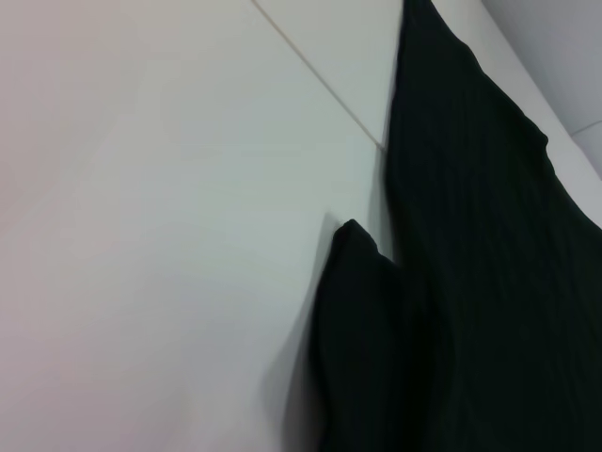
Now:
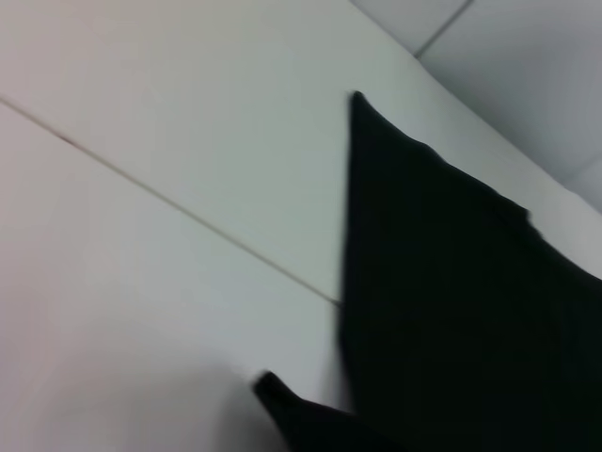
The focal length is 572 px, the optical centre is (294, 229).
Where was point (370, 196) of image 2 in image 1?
[417, 70]
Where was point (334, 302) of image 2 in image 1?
[378, 146]
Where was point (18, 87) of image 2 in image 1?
out of view
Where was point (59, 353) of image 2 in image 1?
[148, 81]
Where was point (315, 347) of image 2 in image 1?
[362, 177]
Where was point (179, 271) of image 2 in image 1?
[252, 59]
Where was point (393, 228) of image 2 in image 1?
[434, 106]
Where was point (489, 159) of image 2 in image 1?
[514, 87]
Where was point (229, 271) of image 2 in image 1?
[295, 79]
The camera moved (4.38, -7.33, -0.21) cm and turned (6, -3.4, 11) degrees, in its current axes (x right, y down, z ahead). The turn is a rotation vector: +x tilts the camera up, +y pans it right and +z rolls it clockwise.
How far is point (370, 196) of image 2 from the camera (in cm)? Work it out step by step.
Same point in image 1: (417, 70)
Lens distortion: small
Corrected for the turn = (417, 70) rotated by (-6, 3.4, -11) degrees = (422, 108)
Disparity in y = 108 − 196 = -88 px
Pixels from centre = 108 − 229 = -121 px
Depth = (focal length × move down − pixels from centre × move ahead) / disparity = (572 × (-7.33) − (-121) × (-0.21)) / (-88) = (-4192.76 − 25.41) / (-88) = -4218.17 / (-88) = 47.9 cm
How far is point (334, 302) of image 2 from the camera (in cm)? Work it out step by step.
Same point in image 1: (378, 146)
Lens distortion: small
Corrected for the turn = (378, 146) rotated by (-6, 3.4, -11) degrees = (400, 188)
Disparity in y = 188 − 302 = -114 px
Pixels from centre = 188 − 229 = -41 px
Depth = (focal length × move down − pixels from centre × move ahead) / disparity = (572 × (-7.33) − (-41) × (-0.21)) / (-114) = (-4192.76 − 8.61) / (-114) = -4201.37 / (-114) = 36.9 cm
